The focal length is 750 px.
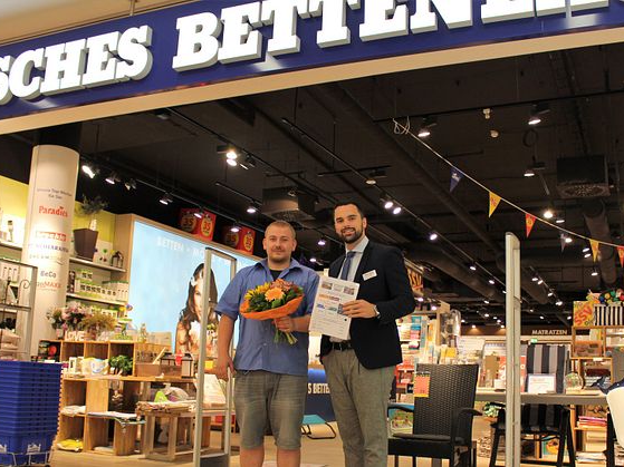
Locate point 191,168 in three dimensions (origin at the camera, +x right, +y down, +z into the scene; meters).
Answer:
(-2.07, -1.11, 12.95)

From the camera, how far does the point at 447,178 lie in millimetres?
13475

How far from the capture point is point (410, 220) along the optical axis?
52.5ft

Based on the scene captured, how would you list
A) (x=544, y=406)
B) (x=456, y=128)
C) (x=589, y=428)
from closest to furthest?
(x=544, y=406), (x=589, y=428), (x=456, y=128)

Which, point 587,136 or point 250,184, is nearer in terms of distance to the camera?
point 587,136

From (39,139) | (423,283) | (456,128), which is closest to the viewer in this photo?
(39,139)

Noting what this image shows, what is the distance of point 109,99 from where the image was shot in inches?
194

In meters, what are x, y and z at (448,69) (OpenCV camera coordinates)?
(1.59, -1.92, 8.74)

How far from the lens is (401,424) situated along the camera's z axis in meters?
6.12

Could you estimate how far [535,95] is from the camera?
9.35 meters

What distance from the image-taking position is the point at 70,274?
10.5 m

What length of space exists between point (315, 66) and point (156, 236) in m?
8.66

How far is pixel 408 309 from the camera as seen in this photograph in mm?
3525

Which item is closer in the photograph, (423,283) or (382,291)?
(382,291)

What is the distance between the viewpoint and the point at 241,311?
3658 mm

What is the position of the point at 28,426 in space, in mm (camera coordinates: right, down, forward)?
(-2201, 1500, 5884)

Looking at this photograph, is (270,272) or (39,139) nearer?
(270,272)

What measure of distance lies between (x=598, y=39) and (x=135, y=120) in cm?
676

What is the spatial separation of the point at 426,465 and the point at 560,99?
428 centimetres

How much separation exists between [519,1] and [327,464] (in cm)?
459

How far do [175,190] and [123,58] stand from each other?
8.69m

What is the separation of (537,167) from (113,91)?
6750 millimetres

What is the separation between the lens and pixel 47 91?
5.07 meters
